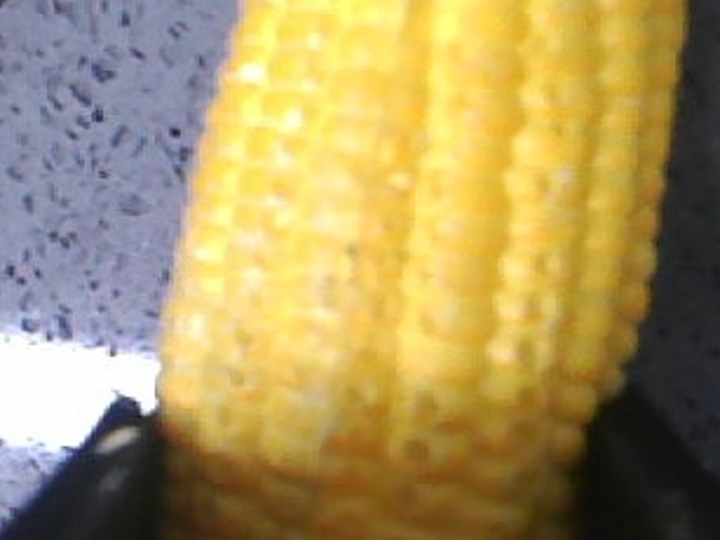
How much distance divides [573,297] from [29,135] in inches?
3.60

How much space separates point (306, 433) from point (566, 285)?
2.5 cm

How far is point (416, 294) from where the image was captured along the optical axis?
0.10 metres

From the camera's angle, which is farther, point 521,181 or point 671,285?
point 671,285

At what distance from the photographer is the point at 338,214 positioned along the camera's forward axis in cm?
9.6

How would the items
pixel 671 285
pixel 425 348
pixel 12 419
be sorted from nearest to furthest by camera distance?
pixel 425 348, pixel 671 285, pixel 12 419

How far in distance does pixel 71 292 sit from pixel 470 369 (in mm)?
81

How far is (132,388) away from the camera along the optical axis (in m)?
0.16

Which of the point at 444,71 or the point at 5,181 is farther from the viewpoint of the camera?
the point at 5,181

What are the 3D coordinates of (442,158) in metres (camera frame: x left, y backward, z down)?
(-0.007, -0.095, -0.009)

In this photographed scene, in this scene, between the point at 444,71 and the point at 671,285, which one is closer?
the point at 444,71

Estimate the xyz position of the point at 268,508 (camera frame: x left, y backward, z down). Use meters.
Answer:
(0.008, -0.097, 0.020)

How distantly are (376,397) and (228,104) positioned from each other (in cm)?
3.1

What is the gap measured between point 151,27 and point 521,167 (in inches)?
3.01

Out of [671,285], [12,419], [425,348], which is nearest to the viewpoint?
[425,348]

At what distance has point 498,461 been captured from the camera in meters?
0.10

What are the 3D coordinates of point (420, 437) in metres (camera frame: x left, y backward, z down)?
(-0.005, -0.095, 0.014)

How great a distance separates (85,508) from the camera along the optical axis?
9.3 cm

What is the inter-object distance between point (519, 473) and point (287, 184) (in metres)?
0.03

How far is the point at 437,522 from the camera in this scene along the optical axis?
9.6 cm

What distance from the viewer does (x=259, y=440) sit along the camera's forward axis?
0.10 m

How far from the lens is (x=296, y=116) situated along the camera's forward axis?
98 mm

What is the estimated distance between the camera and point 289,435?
0.10 m
